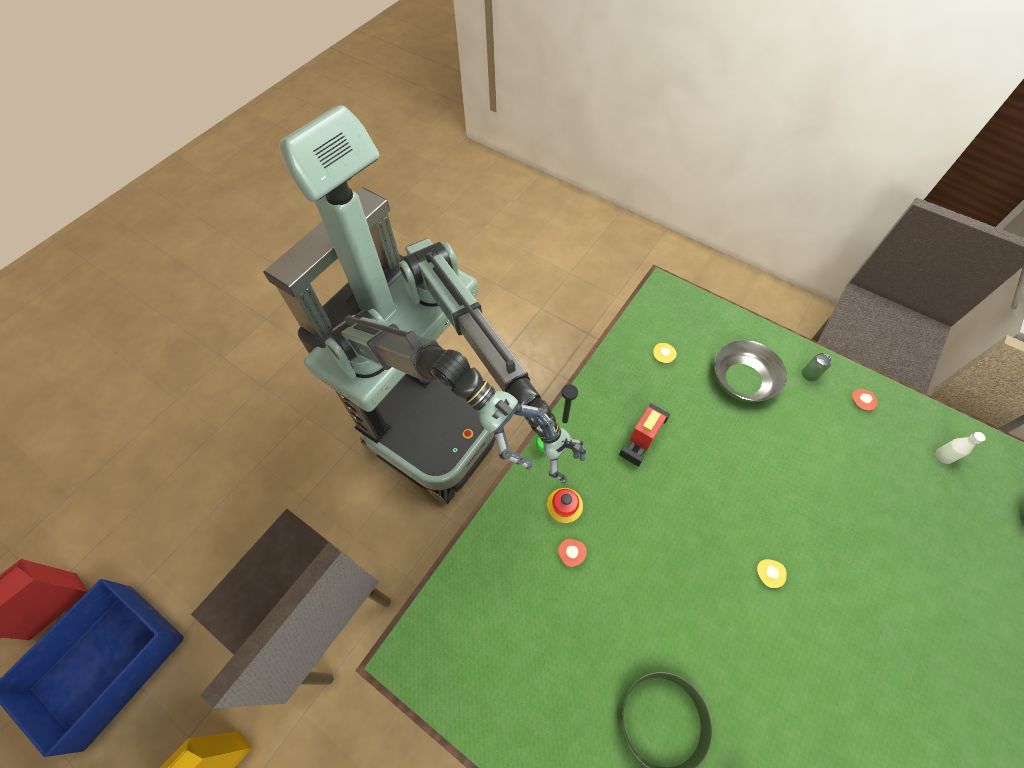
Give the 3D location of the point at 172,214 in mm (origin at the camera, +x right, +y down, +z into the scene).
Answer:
(-2244, -1121, 3586)

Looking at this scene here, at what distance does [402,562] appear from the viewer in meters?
2.474

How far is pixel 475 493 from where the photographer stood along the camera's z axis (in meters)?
2.628

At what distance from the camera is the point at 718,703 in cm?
154.2

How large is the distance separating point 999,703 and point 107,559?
338.2 cm

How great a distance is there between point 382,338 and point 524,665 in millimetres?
1036

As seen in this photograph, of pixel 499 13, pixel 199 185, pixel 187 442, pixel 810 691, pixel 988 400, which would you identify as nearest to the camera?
pixel 810 691

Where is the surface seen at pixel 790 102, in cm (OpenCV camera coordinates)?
(128.6, -130.0, 250.4)

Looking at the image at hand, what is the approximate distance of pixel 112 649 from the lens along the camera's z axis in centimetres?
230.2

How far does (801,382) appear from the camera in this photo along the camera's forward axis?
6.717ft

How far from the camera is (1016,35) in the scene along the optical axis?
1916mm

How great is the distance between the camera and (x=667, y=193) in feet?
10.742

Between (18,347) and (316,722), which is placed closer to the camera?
(316,722)

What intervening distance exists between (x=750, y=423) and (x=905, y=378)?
0.913 metres

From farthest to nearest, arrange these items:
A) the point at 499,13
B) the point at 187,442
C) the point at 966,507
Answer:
1. the point at 499,13
2. the point at 187,442
3. the point at 966,507

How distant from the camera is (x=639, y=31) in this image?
8.741 feet

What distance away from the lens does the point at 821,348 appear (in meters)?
2.120

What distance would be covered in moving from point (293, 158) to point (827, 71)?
2.312m

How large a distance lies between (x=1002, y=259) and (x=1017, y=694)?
1565 mm

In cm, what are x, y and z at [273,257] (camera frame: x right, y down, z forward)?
(-149.0, -79.0, 338.9)

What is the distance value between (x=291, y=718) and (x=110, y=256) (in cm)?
296.8

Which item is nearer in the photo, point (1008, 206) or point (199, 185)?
point (1008, 206)
